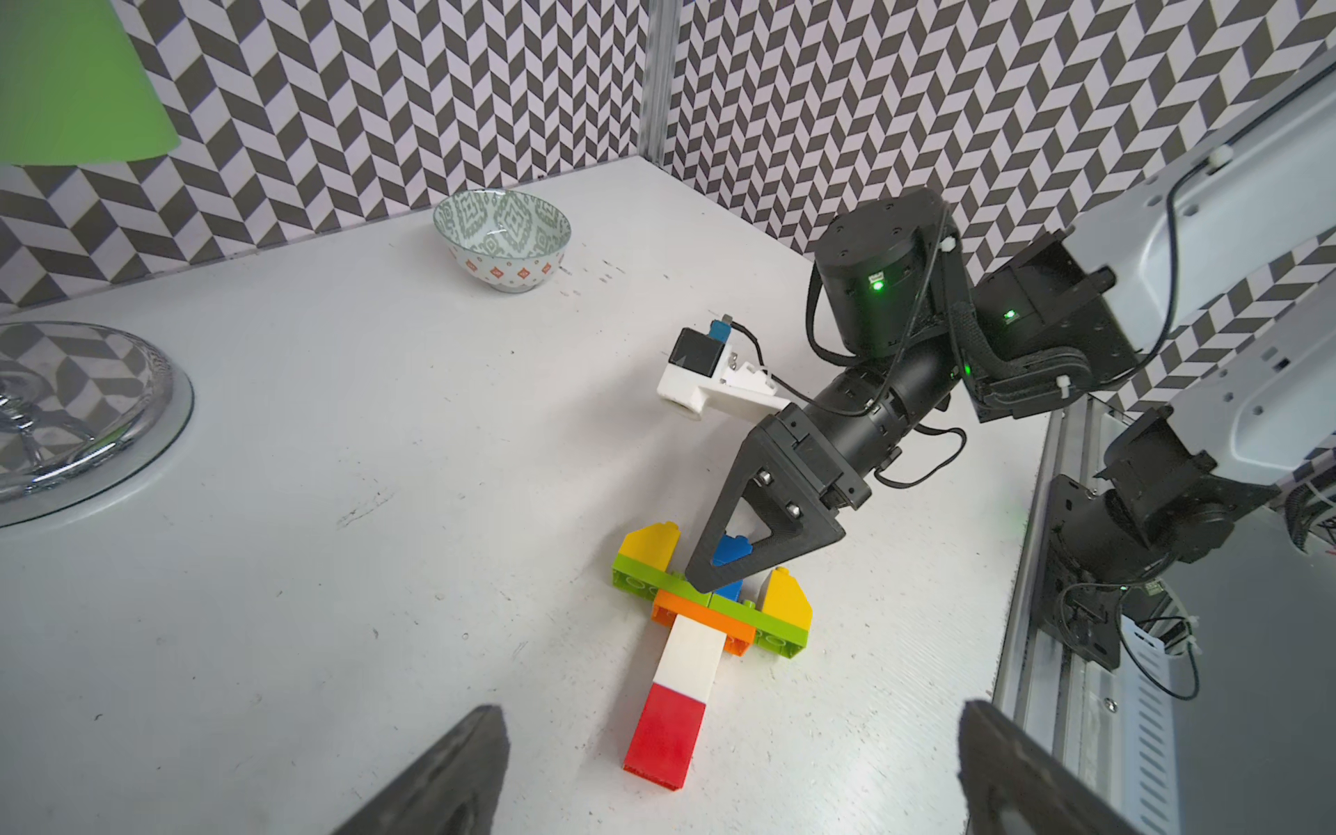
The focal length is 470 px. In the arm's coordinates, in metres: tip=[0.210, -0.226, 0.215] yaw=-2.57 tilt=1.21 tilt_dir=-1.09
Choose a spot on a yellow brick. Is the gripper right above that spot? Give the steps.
Yellow brick: at (647, 546)
Going straight down, the gripper lands at: (619, 820)
Offset right in the picture ≈ 0.002 m
Offset up in the picture ≈ 0.132 m
Picture right, in the arm's axes = (cos(yaw), sin(yaw)) = (cos(-2.57), sin(-2.57)) = (-0.841, -0.541)
Picture up, in the arm's axes = (-sin(yaw), cos(yaw)) = (0.541, -0.841)
Move = offset right · picture right + offset up · picture up = 0.002 · (-0.841, -0.541) + 0.132 · (0.541, -0.841) = (0.070, -0.112) m
Target = tip + move = (0.210, -0.226) + (0.070, -0.112) = (0.280, -0.338) m
Length of the move = √(0.070² + (-0.112)²) = 0.132 m
Lined up (within 0.02 m)? 0.132 ≥ 0.02, so no
